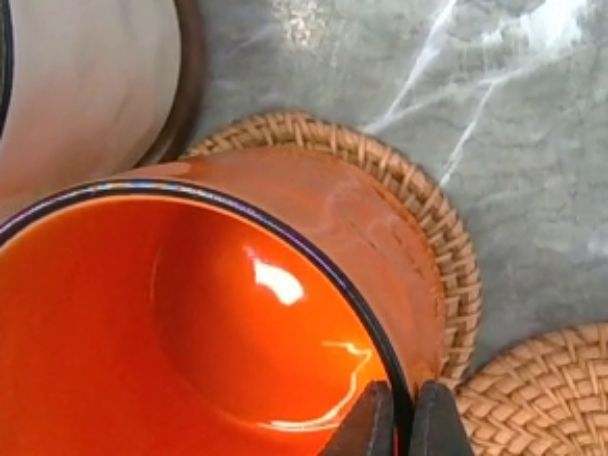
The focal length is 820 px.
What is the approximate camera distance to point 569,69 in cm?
20.9

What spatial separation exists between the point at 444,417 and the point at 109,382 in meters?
0.095

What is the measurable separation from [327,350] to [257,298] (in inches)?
0.84

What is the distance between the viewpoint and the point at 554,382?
0.709 ft

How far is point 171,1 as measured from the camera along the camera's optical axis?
0.704 ft

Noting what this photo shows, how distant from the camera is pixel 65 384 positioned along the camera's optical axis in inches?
7.02

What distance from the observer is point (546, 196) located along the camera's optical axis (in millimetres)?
215

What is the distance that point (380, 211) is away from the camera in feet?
0.620

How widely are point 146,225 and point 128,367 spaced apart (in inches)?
1.32

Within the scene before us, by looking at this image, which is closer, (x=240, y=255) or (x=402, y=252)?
(x=402, y=252)

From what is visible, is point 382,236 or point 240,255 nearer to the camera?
point 382,236

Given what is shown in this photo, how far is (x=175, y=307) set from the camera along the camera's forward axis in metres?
0.206

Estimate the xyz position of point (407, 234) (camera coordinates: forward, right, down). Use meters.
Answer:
(0.198, 0.025, 0.002)

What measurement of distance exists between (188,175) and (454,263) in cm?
9.8

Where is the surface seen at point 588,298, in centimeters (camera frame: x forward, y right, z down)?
(21.7, 7.8, 1.9)

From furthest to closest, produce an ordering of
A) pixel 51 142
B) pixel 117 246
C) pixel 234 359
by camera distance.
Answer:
pixel 234 359, pixel 117 246, pixel 51 142

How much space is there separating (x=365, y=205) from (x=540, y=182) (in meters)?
0.061

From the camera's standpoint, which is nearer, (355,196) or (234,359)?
(355,196)

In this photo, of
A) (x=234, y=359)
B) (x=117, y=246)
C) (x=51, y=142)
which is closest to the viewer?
(x=51, y=142)

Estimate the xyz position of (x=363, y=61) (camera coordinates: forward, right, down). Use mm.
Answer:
(220, 16, -44)

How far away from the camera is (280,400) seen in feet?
0.675

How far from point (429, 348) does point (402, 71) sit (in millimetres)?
83

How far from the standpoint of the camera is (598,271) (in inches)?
8.47
